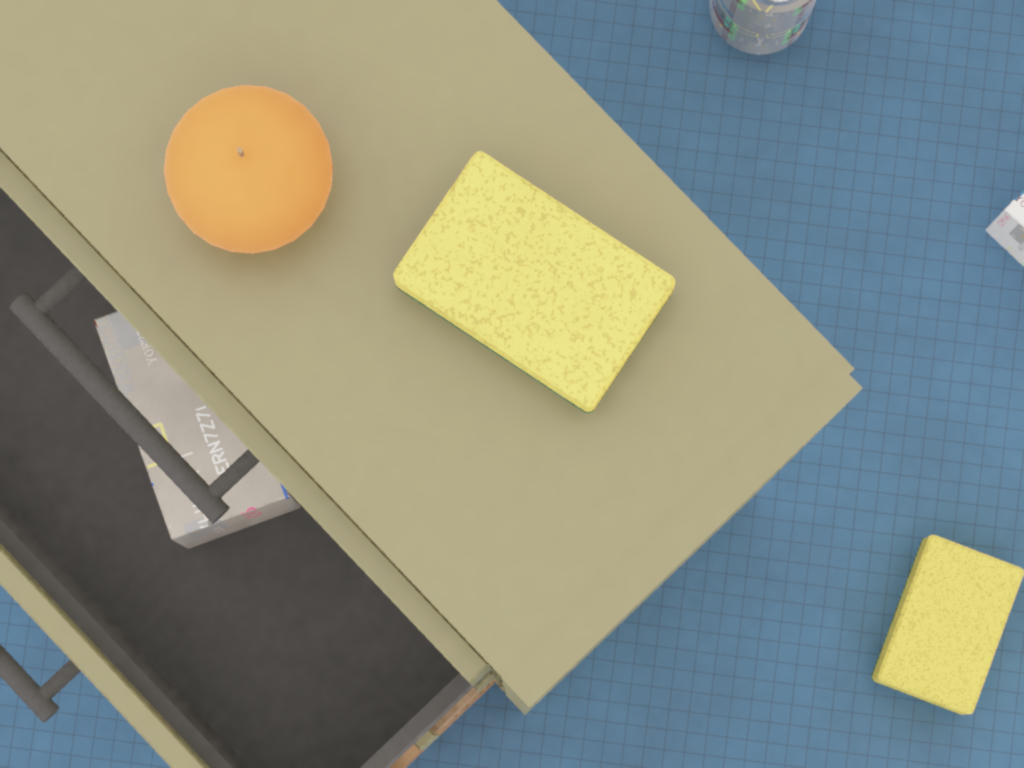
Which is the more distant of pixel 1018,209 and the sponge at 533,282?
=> Pixel 1018,209
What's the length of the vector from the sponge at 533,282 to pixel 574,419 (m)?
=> 0.07m
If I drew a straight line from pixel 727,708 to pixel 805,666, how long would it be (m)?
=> 0.06m
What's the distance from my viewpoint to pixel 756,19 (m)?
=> 1.88m
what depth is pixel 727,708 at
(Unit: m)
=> 1.93m
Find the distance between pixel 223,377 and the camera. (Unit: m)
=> 1.32m
